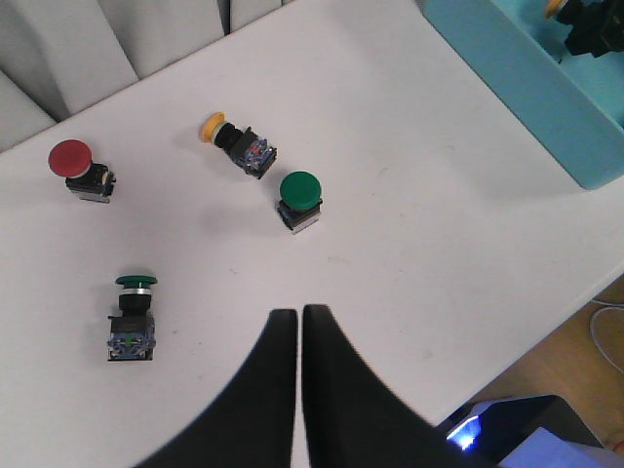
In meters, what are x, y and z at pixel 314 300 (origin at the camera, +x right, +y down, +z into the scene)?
(0.002, 0.090, 0.485)

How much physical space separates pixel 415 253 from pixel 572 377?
3.371ft

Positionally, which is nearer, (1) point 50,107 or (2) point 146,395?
(2) point 146,395

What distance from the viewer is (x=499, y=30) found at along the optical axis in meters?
0.51

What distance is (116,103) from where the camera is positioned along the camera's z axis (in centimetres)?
55.6

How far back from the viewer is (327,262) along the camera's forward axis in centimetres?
50.0

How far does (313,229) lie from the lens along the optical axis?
51.2 centimetres

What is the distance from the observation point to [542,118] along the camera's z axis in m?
0.53

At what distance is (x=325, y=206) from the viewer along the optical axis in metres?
0.52

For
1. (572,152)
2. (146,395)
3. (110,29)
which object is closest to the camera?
(146,395)

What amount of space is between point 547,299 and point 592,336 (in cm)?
99.0

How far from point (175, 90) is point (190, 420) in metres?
0.36

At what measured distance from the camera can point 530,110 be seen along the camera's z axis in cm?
53.7

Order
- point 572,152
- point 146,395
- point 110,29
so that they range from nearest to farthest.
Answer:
1. point 146,395
2. point 110,29
3. point 572,152

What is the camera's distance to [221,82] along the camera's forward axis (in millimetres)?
572

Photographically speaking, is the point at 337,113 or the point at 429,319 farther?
the point at 337,113

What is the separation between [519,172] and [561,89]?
99 millimetres

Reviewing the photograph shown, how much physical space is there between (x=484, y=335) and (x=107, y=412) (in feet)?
1.20

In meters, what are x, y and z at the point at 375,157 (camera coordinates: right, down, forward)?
(0.072, -0.062, 0.543)

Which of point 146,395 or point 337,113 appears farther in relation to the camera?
point 337,113

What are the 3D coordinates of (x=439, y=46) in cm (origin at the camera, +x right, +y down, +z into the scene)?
(15.8, -20.6, 59.8)

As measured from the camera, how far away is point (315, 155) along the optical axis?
0.54 meters

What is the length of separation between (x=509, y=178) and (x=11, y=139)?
55.4 cm
